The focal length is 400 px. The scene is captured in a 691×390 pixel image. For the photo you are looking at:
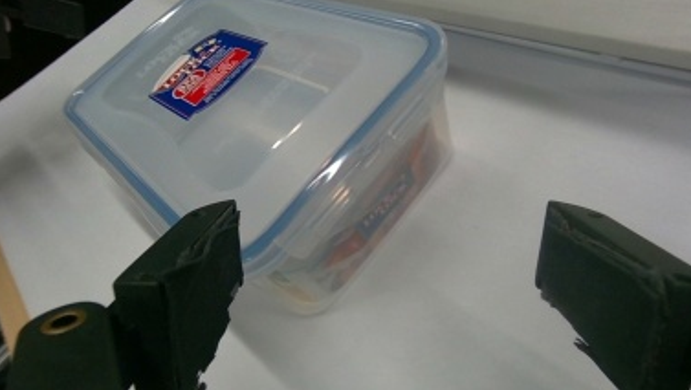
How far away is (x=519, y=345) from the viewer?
5.85 inches

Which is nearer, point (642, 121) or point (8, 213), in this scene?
point (642, 121)

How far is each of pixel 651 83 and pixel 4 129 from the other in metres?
0.536

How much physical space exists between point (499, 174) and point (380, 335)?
0.093m

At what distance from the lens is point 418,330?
0.544 ft

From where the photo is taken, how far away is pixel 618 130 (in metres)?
0.177

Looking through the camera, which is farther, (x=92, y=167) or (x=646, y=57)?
(x=92, y=167)

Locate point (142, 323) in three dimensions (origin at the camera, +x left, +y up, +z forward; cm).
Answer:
(3.3, -2.1, 6.5)

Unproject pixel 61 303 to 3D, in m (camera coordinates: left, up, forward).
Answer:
(0.182, -0.069, 0.255)

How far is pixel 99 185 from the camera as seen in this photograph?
0.309 m

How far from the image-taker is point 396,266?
185mm

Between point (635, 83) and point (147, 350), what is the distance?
223 millimetres

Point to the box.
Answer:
[270,138]

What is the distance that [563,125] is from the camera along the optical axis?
0.617 ft

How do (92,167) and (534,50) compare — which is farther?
(92,167)

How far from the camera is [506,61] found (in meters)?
0.220

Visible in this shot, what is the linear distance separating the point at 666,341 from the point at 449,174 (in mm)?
139

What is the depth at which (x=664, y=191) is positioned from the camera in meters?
0.157
